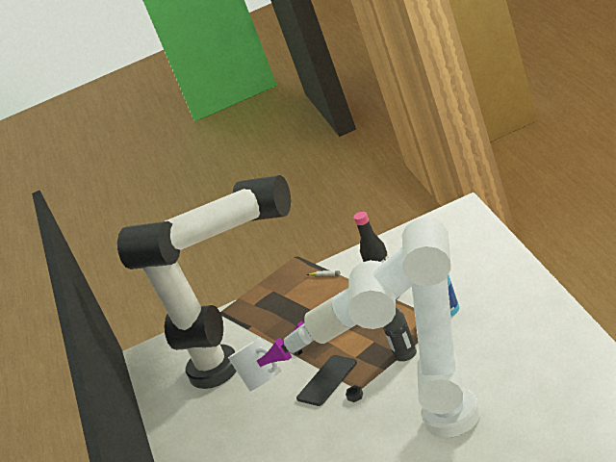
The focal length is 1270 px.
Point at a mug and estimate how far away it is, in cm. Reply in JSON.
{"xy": [251, 365], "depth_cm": 248.2}
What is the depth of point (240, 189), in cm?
286.4
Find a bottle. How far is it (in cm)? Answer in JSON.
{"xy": [399, 338], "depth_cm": 273.2}
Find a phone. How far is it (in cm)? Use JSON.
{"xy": [326, 380], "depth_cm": 278.4}
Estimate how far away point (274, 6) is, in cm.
584.5
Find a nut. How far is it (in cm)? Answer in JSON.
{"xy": [354, 394], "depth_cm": 270.3}
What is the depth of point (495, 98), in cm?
512.6
